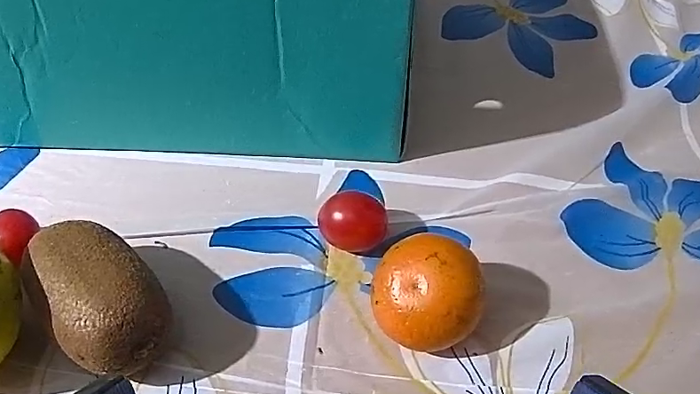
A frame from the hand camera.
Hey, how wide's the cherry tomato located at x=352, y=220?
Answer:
About 28 mm
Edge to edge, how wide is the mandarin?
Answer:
About 39 mm
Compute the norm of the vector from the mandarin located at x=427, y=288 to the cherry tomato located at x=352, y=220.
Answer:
About 53 mm
